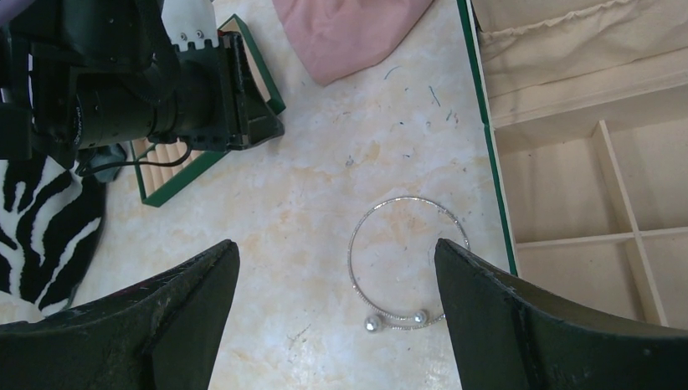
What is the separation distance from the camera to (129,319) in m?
0.073

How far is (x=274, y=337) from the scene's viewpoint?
348 mm

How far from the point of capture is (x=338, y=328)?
32.2cm

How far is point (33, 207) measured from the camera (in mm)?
468

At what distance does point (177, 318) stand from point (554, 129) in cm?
26.1

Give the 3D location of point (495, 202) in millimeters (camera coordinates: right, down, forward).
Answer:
(123, 6, 291)

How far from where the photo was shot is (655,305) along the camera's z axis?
0.678 feet

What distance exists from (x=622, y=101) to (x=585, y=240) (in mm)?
89

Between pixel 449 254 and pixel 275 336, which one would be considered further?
pixel 275 336

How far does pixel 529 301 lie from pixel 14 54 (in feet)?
0.869

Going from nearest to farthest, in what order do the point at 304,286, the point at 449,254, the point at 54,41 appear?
1. the point at 449,254
2. the point at 54,41
3. the point at 304,286

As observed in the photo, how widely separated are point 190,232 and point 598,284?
0.402m

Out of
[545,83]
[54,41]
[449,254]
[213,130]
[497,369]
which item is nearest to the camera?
[497,369]

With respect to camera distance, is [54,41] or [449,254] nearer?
[449,254]

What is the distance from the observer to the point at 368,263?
0.325 meters

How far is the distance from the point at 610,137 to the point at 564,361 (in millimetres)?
261

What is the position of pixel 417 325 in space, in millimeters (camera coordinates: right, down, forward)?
(60, 107, 294)

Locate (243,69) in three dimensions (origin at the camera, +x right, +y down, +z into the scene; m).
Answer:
(-0.088, -0.109, 0.315)

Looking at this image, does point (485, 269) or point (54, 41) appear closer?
point (485, 269)

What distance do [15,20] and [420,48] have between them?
0.989ft

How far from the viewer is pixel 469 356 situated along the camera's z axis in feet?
0.356

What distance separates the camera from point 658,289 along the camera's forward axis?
8.96 inches

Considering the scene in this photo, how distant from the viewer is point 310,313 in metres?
0.338
